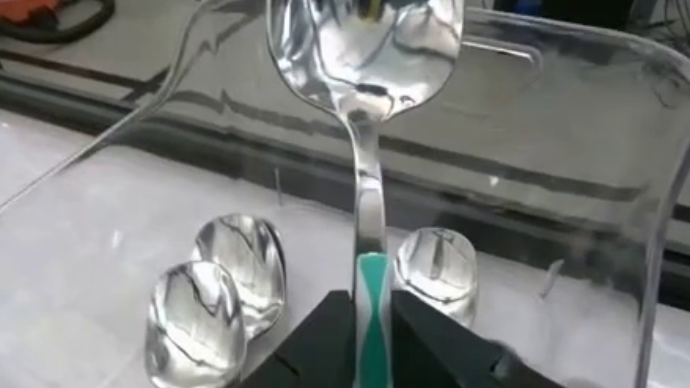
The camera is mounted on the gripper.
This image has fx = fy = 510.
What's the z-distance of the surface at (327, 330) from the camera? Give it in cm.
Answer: Approximately 8.2 centimetres
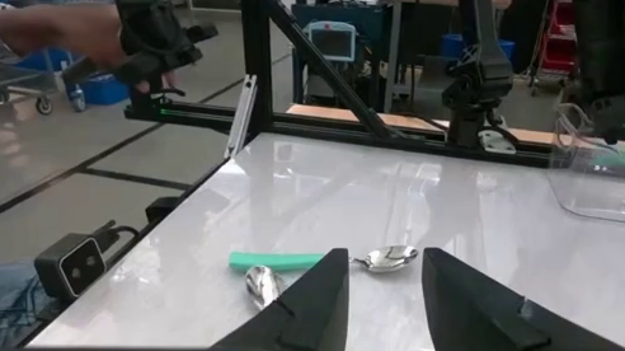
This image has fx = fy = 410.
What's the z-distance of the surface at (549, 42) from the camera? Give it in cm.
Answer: Approximately 339.1 centimetres
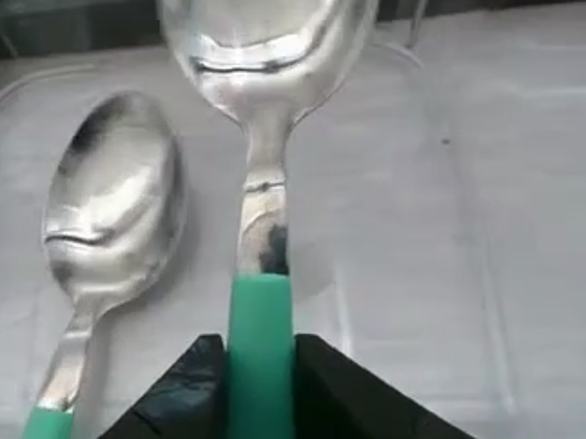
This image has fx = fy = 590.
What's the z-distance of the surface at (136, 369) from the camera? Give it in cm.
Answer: Approximately 14.7 centimetres
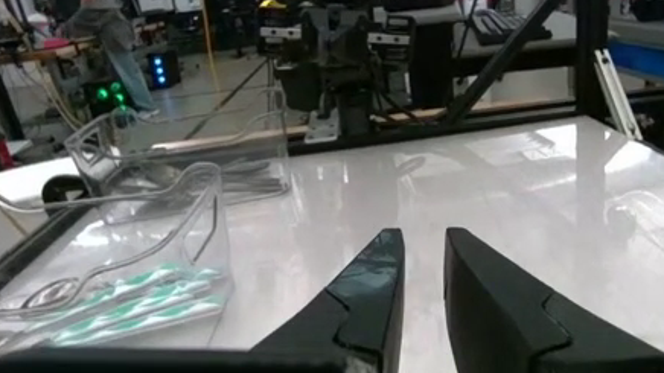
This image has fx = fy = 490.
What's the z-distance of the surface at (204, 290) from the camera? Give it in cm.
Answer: Approximately 44.1 centimetres
